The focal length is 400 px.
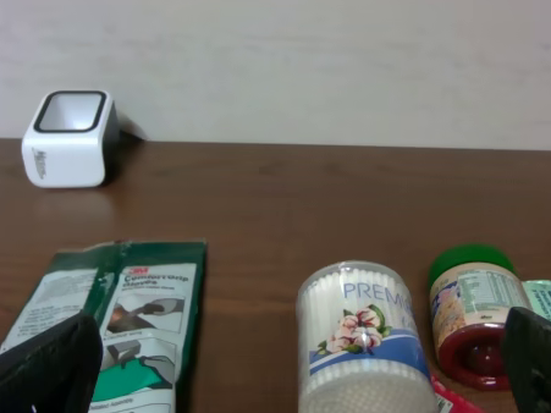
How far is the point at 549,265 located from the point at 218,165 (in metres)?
0.406

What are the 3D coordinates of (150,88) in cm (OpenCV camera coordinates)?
(-17.9, -17.0, 57.8)

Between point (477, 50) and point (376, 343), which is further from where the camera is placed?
point (477, 50)

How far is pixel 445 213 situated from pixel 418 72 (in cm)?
22.6

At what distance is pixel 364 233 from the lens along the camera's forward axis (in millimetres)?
420

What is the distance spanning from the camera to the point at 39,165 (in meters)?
0.469

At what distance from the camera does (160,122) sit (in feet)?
1.985

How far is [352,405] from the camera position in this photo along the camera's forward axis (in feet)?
0.660

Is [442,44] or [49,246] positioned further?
[442,44]

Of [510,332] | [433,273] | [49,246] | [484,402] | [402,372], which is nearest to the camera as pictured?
[510,332]

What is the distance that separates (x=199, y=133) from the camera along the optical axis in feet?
2.014

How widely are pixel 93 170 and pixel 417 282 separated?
382 mm

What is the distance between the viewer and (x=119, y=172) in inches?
20.50

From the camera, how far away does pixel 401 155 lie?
0.593 metres

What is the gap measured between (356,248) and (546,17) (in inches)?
17.21

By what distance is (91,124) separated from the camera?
1.567ft

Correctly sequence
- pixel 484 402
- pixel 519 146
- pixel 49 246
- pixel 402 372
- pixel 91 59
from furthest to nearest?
pixel 519 146 > pixel 91 59 > pixel 49 246 > pixel 484 402 > pixel 402 372

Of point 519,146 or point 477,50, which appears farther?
point 519,146

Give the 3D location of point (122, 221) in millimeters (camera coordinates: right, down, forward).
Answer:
(-162, 16, 429)

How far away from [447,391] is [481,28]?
490 millimetres

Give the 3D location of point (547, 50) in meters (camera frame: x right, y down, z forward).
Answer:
(0.391, -0.224, 0.543)

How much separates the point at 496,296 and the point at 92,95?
499mm

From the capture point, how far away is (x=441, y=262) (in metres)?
0.307
